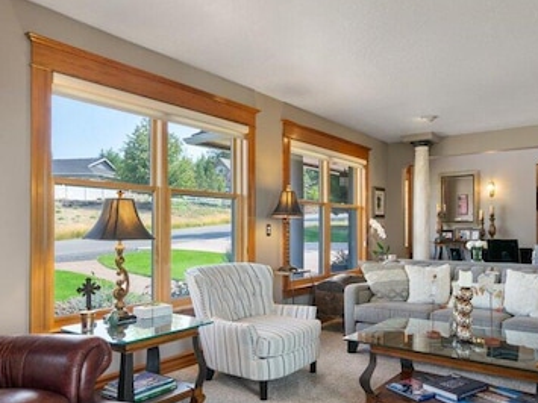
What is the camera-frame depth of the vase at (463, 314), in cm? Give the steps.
Opposite edges: (463, 286), (462, 341)
Physical size parallel to the image plane ≈ 36.5 cm
Apparent size = √((463 - 462)² + (341 - 286)²) = 55 px
Focal length ≈ 450 px
Distance from the camera = focal length × physical size / apparent size = 450 × 36.5 / 55 = 298.6 cm
